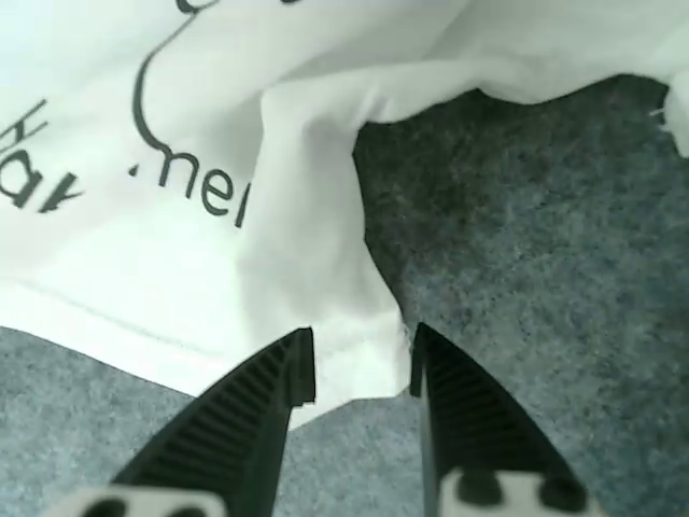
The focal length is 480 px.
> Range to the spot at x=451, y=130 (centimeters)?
approx. 13.8 centimeters
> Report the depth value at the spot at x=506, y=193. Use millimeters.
approx. 141 millimeters
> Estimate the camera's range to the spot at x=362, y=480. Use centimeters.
approx. 17.5 centimeters
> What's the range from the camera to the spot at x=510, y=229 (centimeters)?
approx. 14.4 centimeters
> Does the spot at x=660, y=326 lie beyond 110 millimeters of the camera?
yes
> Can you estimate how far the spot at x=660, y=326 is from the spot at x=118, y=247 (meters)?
approx. 0.170 meters
